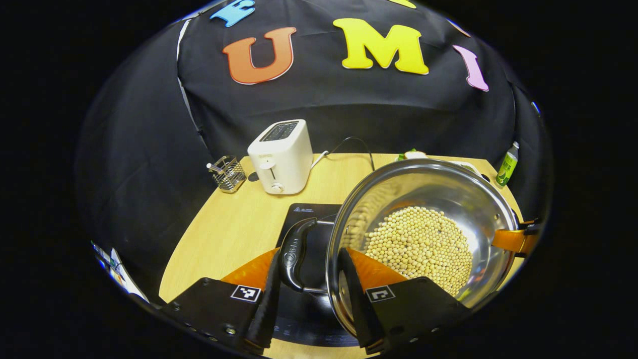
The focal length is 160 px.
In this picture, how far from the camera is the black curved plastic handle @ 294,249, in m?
I'd estimate 0.120 meters.
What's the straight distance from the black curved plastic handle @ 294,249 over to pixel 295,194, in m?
0.311 meters
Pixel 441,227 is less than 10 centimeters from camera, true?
no
